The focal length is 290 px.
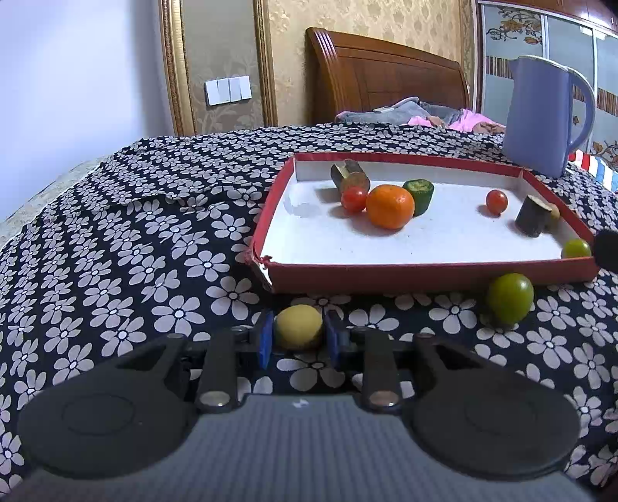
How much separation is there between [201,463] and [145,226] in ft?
0.962

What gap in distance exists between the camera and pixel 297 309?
0.143 m

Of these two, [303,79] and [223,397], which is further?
[303,79]

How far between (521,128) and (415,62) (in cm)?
143.4

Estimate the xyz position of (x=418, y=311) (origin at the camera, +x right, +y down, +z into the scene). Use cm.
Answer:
(7.8, 4.2, 17.5)

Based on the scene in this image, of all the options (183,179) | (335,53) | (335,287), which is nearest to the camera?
(335,287)

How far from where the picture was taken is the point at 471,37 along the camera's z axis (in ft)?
6.270

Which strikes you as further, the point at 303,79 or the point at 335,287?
the point at 303,79

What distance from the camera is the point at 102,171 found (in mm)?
495

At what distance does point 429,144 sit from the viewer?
49.2 cm

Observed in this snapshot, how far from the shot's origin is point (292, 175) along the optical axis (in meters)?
0.316

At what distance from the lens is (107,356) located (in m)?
0.139

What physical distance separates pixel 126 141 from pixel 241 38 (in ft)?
1.793

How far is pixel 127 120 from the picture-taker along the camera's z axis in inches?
30.69

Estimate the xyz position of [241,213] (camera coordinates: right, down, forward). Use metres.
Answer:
(-0.058, -0.033, 0.284)

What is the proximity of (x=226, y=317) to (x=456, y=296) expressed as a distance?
159 mm

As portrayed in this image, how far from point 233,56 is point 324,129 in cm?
56.0

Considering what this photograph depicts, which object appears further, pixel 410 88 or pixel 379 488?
pixel 410 88

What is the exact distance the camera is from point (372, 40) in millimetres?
1204

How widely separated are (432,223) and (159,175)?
409mm

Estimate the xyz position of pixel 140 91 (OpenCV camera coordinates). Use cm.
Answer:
(-53.7, -52.4, 76.5)

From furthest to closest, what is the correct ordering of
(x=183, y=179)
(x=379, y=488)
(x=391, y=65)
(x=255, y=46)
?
(x=391, y=65), (x=255, y=46), (x=183, y=179), (x=379, y=488)

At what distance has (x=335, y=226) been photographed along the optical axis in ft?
0.848
